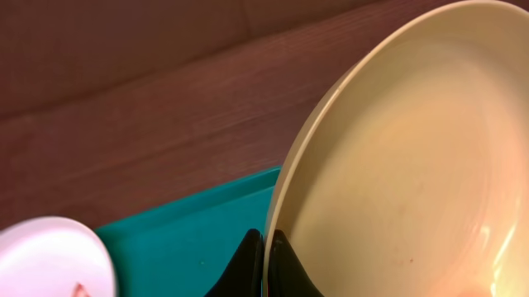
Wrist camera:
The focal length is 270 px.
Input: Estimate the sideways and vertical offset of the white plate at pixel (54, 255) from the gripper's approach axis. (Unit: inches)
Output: 9.1 inches left and 6.3 inches down.
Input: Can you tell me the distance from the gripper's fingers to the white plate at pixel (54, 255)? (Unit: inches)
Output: 12.3 inches.
